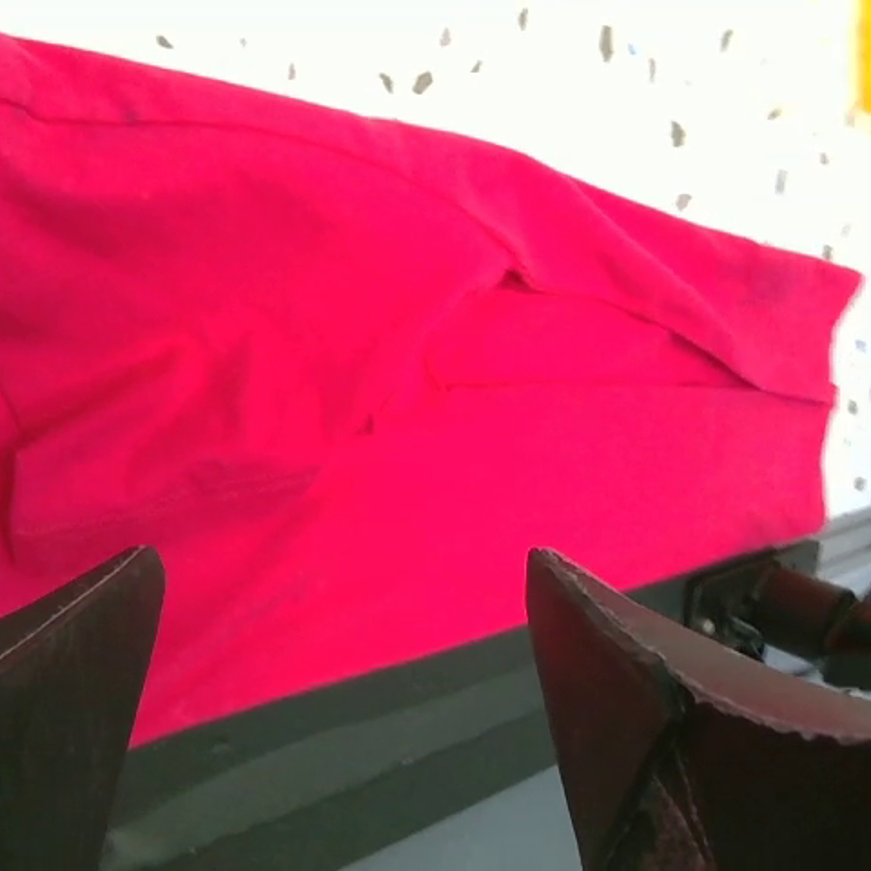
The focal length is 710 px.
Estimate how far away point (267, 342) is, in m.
0.257
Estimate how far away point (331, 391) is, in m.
0.270
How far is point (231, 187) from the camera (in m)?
0.237
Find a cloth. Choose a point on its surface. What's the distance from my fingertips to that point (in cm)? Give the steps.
Where the fingertips would meet: at (340, 558), depth ≈ 14.8 cm
Cloth: at (338, 358), depth ≈ 26.7 cm
Ahead = object depth - fingertip depth = 26.7 - 14.8 = 11.9 cm
Right of the fingertips ≈ -0.8 cm
Down from the fingertips ≈ -5.6 cm
Total distance = √(ahead² + right² + down²) = √(11.9² + (-0.8)² + (-5.6)²) = 13.2 cm
